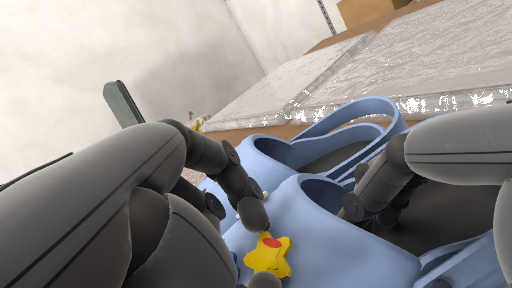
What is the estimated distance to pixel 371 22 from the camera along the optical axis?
1106 mm

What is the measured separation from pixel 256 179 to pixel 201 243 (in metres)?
0.199

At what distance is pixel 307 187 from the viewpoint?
236 millimetres

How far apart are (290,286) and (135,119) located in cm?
242.7

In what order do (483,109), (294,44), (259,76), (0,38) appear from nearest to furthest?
(483,109) → (0,38) → (294,44) → (259,76)

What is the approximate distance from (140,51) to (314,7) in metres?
1.619

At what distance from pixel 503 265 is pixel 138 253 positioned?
12.0cm

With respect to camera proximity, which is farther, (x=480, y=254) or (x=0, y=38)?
(x=0, y=38)

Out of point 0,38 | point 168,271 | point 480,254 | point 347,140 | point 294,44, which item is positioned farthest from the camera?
point 294,44

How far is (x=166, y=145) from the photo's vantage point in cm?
11.0

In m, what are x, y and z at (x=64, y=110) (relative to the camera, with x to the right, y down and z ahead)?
(-1.561, -0.273, 2.537)

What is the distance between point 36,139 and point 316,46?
7.545 ft

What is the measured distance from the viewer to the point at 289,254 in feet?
0.532

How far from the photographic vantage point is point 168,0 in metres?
3.045

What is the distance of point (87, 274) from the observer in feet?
0.198

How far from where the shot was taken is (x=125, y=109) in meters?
2.403

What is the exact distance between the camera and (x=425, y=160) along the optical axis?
13.0 cm

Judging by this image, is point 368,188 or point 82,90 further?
point 82,90

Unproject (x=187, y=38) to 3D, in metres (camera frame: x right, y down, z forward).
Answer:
(-0.692, -1.066, 3.146)

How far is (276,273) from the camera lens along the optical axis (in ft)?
0.512

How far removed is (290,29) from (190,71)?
42.33 inches

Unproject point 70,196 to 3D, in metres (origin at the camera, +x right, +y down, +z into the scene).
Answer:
(-0.040, 0.011, 0.067)

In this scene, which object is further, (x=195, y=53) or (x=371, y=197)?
(x=195, y=53)
